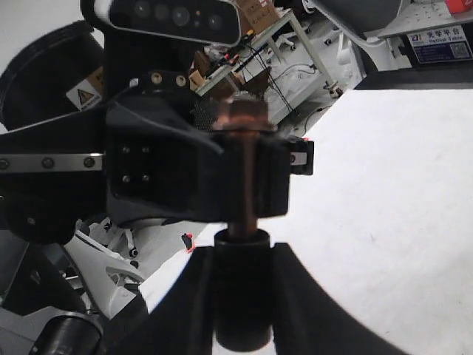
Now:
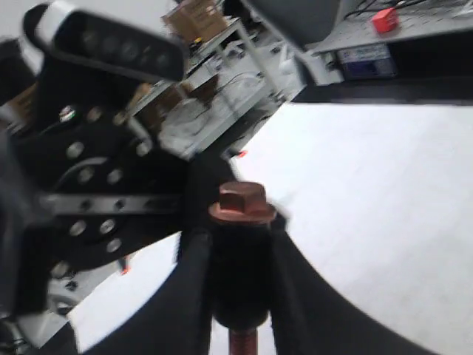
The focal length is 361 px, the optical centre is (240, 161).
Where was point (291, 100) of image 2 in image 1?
[354, 88]
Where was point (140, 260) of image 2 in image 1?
[203, 244]
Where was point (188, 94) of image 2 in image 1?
[240, 87]
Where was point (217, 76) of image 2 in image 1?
[269, 69]
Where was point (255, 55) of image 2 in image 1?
[309, 45]
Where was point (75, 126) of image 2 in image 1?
moved
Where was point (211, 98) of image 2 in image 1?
[263, 90]
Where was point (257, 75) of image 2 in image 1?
[310, 67]
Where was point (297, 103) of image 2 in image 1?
[361, 90]
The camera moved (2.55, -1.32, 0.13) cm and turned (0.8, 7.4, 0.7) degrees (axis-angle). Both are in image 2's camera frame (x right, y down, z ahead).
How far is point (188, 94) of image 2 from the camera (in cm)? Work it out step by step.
Match in image 1: (240, 87)
Lens distortion: small
Without the rotation = (240, 87) rotated by (-0.8, -7.4, -0.7) degrees = (192, 92)
Disparity in x = 192 - 188 = 4 px, too small to triangulate
Depth by eye ≈ 260.9 cm
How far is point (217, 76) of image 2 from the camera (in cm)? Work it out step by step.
Match in image 1: (269, 69)
Lens distortion: small
Without the rotation = (269, 69) rotated by (-0.8, -7.4, -0.7) degrees = (221, 74)
Disparity in x = 221 - 217 = 4 px, too small to triangulate
Depth by eye ≈ 262.1 cm
